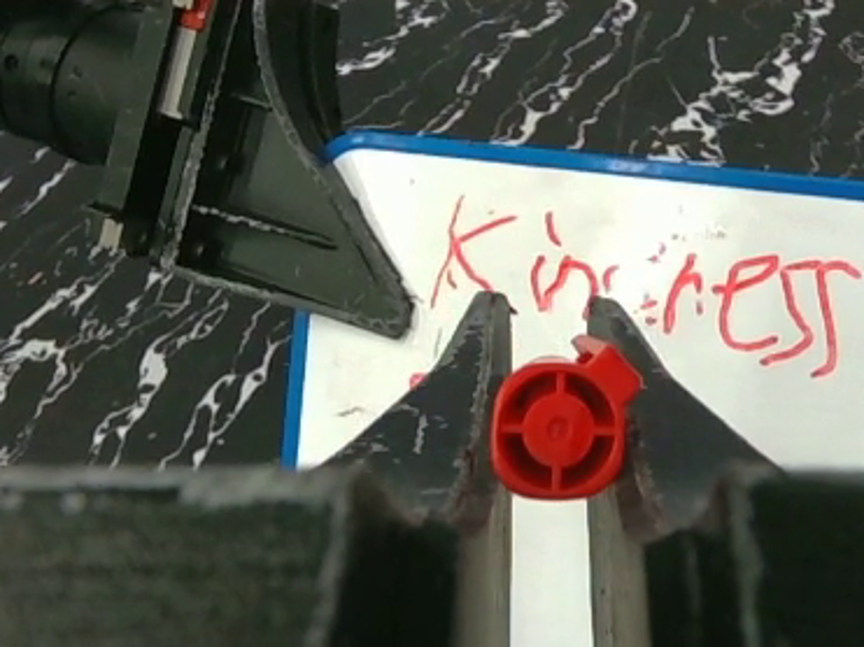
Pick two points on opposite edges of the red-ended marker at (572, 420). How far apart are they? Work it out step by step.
Real span ≈ 1.3 cm
Edges: (494, 403), (624, 432)
Span in pixels = sqrt((624 - 494)^2 + (432 - 403)^2) = 133 px
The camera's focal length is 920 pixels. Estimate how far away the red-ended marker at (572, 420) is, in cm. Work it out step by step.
Distance = focal length * real span / span in pixels = 920 * 1.3 / 133 = 9.0 cm
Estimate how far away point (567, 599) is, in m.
0.299
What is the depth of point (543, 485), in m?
0.091
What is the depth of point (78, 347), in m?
0.504
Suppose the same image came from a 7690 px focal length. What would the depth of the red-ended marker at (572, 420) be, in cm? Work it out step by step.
Distance = focal length * real span / span in pixels = 7690 * 1.3 / 133 = 75.2 cm
